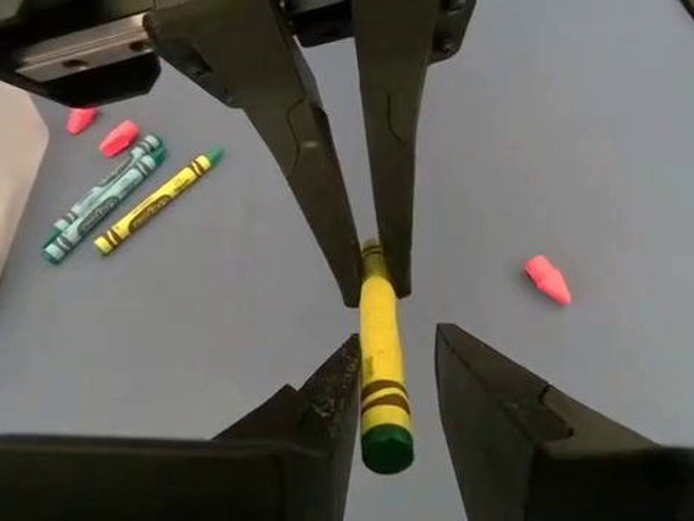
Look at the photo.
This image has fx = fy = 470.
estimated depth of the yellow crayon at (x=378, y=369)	85 mm
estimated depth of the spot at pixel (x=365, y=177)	265 mm
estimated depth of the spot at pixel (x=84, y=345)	219 mm
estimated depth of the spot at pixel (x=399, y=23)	102 mm
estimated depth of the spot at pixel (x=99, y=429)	198 mm
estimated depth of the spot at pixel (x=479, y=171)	263 mm
